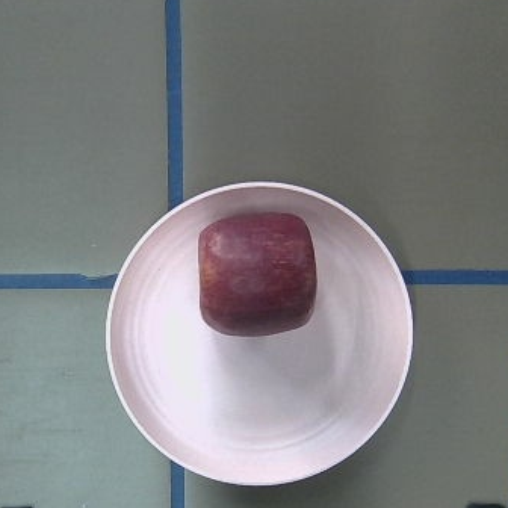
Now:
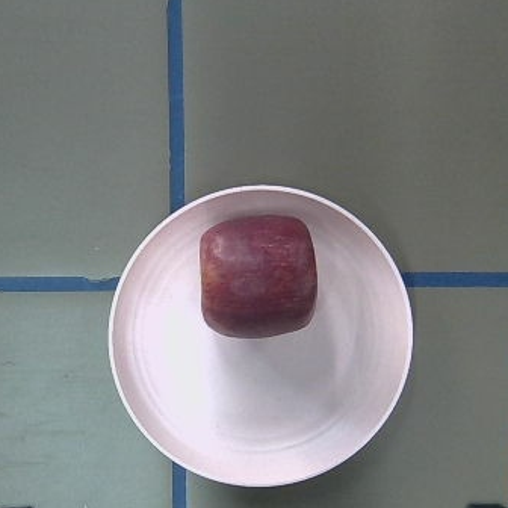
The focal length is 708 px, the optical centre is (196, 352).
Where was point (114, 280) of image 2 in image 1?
[111, 277]
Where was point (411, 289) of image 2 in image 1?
[412, 287]
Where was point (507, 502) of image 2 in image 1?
[506, 502]
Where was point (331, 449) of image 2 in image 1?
[331, 448]
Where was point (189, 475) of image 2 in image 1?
[187, 474]
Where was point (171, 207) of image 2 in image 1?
[169, 204]
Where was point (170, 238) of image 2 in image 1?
[168, 235]
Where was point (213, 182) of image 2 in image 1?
[212, 178]
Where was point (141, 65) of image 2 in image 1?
[139, 60]
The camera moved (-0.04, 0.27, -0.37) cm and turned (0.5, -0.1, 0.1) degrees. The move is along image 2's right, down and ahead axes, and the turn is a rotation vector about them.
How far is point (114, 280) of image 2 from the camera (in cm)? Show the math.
In image 1: (111, 277)
Lens distortion: small
With the camera's turn undone = (111, 277) rotated by (-0.5, 0.1, -0.1) degrees = (112, 283)
Shift in y = 283 - 280 = 3 px, too small to triangulate
Depth by eye: about 47.9 cm
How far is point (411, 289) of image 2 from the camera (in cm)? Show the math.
In image 1: (412, 287)
Lens distortion: small
With the camera's turn undone = (412, 287) rotated by (-0.5, 0.1, -0.1) degrees = (413, 293)
Shift in y = 293 - 289 = 4 px, too small to triangulate
Depth by eye: about 47.7 cm
